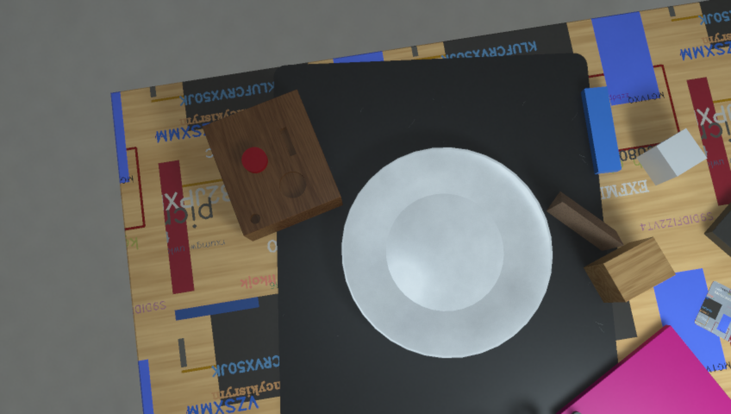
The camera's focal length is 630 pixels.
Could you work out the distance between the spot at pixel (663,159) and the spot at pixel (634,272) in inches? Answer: About 5 in
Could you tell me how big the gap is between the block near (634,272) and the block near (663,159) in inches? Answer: About 3 in
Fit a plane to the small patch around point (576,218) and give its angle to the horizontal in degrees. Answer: About 89 degrees
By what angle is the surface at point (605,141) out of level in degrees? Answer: About 0 degrees
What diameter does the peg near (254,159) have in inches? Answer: About 1 in
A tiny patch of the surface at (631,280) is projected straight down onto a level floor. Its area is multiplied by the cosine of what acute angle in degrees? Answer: About 0 degrees
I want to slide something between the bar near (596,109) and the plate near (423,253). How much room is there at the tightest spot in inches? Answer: About 3 in
